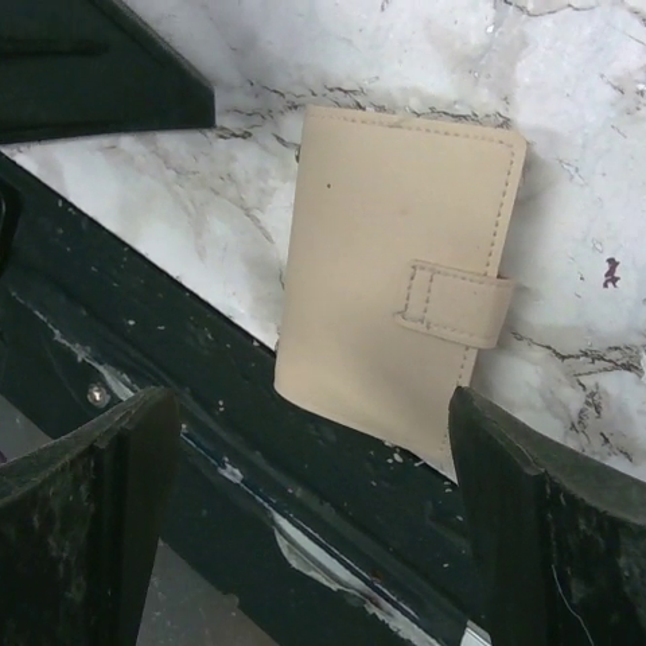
**Question:** Project the fingertip-to-wallet vector onto the approach axis: how long is it in cm?
**Answer:** 4.7 centimeters.

**Question:** Determine whether the wallet is positioned to the right of the gripper in the frame.
**Answer:** Yes.

